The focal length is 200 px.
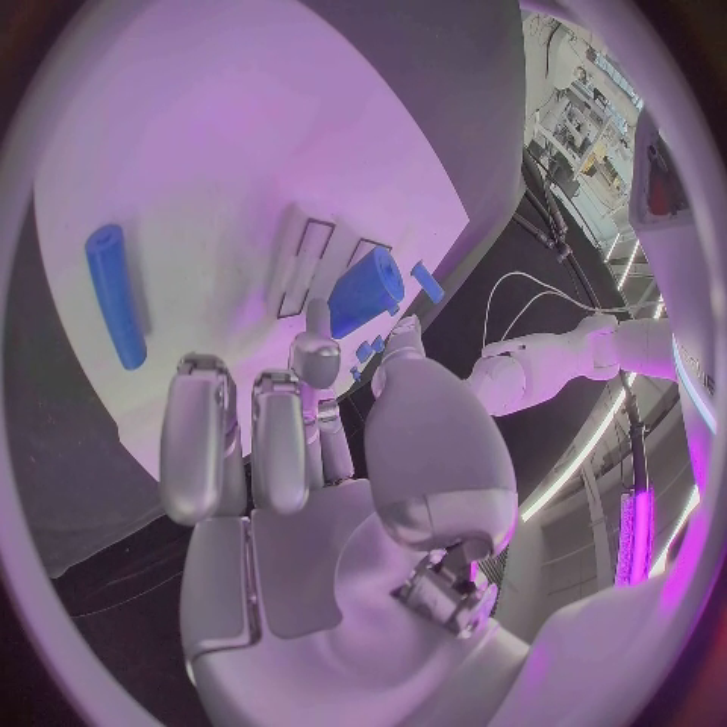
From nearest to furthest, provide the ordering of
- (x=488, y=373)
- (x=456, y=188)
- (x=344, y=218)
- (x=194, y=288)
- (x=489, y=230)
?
(x=194, y=288) < (x=344, y=218) < (x=456, y=188) < (x=488, y=373) < (x=489, y=230)

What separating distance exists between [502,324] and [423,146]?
70.6cm

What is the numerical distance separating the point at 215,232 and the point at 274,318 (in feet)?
0.235

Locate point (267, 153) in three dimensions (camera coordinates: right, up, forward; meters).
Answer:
(-0.036, 0.068, 0.061)

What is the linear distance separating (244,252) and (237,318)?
0.038 meters

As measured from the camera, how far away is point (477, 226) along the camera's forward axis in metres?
0.308

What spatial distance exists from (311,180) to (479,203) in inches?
11.33

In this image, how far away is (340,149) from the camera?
8.0cm

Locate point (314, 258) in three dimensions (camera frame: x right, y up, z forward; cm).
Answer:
(-2.4, 4.8, 11.0)

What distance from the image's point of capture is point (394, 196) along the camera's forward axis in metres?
0.129

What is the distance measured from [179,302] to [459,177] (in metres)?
0.247

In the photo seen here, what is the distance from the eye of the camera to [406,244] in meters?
0.187

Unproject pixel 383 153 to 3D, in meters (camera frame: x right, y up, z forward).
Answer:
(0.017, 0.099, 0.096)

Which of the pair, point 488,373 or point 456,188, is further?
point 488,373

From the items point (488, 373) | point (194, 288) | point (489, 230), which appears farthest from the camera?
point (489, 230)

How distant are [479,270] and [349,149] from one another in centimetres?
70.2

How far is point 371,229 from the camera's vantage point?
0.459 ft

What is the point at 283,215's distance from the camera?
8.8 cm

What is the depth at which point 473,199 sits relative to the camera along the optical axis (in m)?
0.215

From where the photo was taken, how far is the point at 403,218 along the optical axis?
15.5 centimetres

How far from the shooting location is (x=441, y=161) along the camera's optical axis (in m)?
0.129

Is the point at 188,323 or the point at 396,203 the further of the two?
the point at 396,203
